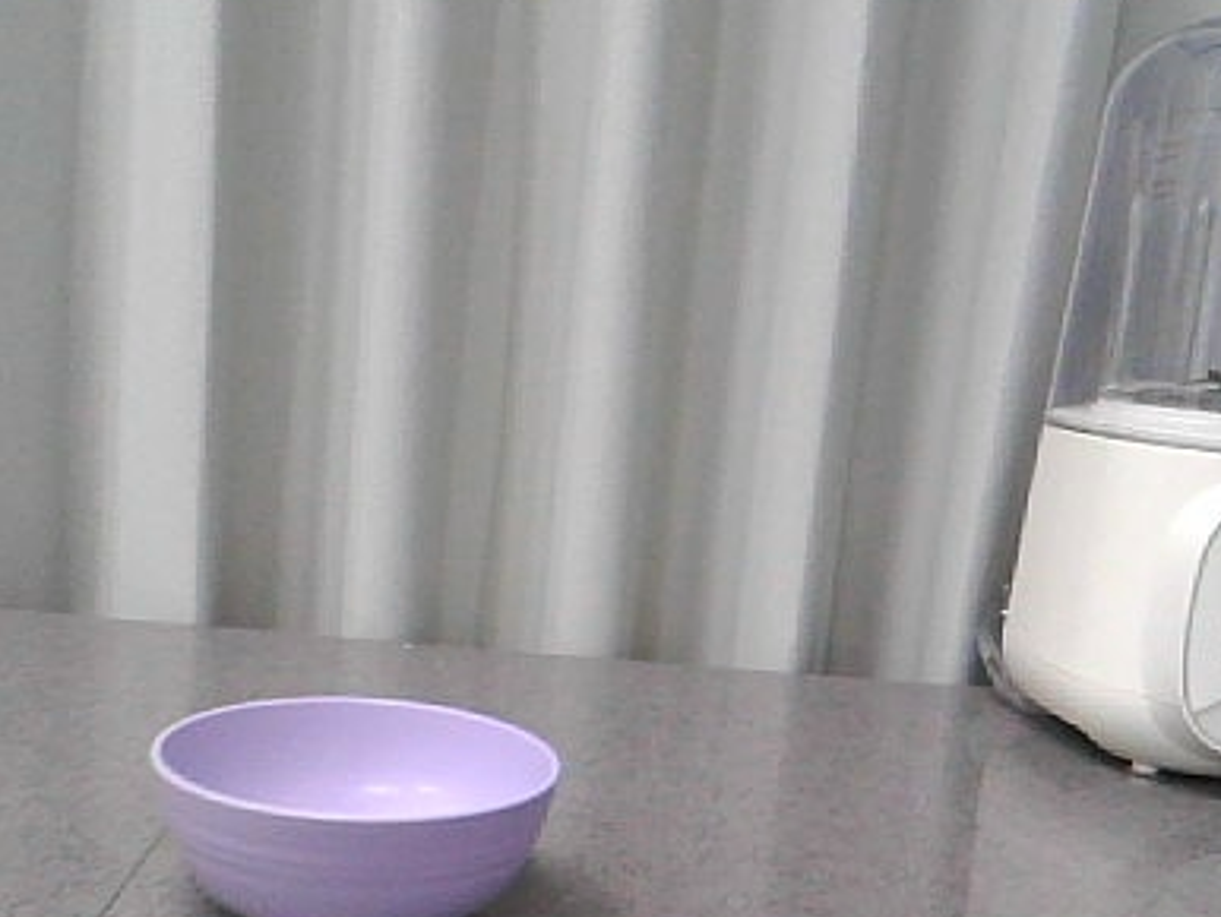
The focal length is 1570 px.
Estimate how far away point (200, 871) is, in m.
0.49
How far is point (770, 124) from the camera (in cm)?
91.0
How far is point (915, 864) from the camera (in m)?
0.64
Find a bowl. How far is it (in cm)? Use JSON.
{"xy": [343, 820], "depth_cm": 45.8}
